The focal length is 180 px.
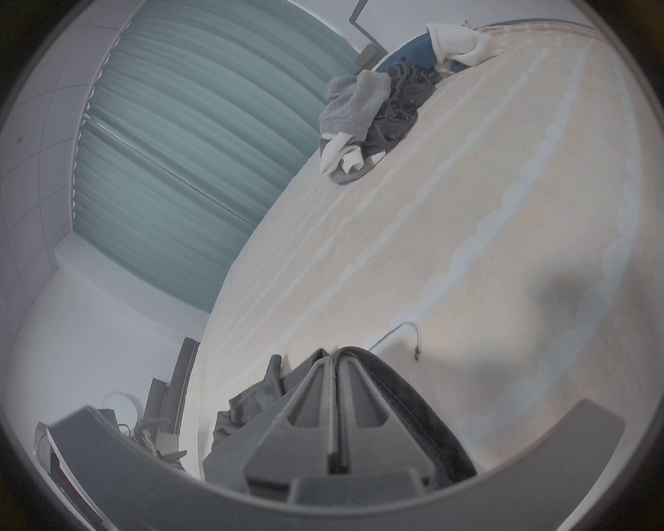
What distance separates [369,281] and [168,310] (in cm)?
280.7

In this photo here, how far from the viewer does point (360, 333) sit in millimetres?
134

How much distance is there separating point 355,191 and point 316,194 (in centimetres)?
18.5

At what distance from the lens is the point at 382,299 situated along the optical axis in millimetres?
134

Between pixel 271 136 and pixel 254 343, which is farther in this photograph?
pixel 271 136

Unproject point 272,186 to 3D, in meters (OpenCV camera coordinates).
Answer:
(-0.512, -0.682, 1.439)

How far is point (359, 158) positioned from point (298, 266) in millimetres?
193

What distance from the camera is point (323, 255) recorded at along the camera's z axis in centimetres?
23.8

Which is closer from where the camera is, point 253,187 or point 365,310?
point 365,310

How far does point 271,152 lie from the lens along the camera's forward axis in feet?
4.13

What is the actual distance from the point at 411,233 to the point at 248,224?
174.6 centimetres

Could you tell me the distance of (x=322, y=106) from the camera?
1.09m

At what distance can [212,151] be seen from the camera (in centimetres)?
114.5

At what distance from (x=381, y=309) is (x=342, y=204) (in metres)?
0.20

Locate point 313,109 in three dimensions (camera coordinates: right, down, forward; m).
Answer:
(-0.142, -1.198, 1.101)

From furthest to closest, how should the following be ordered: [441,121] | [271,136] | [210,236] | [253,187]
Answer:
[210,236] → [253,187] → [271,136] → [441,121]

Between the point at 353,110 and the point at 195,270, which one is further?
the point at 195,270

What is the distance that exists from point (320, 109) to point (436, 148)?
1439 mm

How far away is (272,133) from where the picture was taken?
1170 mm

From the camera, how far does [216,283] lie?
1977 mm

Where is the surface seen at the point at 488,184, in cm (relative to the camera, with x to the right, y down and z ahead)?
(11.8, -6.1, 10.0)

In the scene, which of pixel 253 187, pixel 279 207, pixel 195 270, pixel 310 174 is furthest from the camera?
pixel 195 270

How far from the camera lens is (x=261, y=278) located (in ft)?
1.41
